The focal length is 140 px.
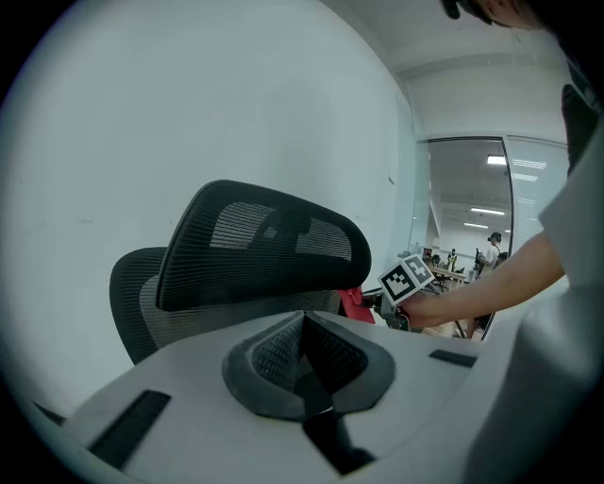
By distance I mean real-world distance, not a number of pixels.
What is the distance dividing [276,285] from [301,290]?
2.36 inches

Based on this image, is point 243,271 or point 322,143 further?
point 322,143

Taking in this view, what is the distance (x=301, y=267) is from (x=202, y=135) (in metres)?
0.327

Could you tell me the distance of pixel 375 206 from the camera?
2.007 feet

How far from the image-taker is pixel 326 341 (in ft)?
0.258

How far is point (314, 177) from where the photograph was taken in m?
0.386

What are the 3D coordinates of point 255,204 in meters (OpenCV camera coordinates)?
(-0.064, -0.048, 0.180)

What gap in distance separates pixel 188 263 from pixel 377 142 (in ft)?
2.790

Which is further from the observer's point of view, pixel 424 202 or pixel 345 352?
pixel 424 202

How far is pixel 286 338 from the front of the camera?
0.268 ft

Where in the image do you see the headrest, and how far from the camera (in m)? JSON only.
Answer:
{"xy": [260, 240], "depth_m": 0.191}

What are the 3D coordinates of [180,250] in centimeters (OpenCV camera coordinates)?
(-10.8, 0.8, 10.2)

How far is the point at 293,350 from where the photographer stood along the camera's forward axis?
87 mm

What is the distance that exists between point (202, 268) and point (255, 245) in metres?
0.073

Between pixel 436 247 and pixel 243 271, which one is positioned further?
pixel 436 247

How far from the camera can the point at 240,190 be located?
16.4 cm

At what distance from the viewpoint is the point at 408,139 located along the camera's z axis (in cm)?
86.9

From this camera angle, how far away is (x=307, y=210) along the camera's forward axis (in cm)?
24.9
